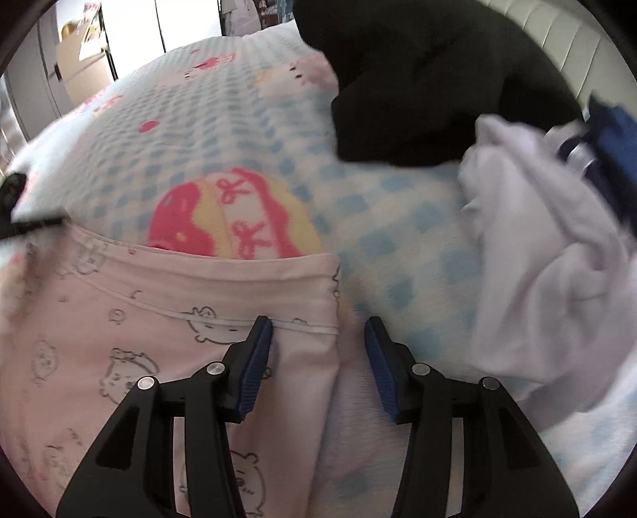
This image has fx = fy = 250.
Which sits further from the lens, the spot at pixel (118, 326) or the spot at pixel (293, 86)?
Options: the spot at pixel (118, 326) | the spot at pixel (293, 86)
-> the spot at pixel (293, 86)
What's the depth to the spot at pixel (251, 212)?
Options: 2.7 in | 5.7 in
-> 5.7 in
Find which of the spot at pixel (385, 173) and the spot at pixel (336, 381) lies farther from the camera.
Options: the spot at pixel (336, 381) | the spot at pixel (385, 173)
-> the spot at pixel (385, 173)
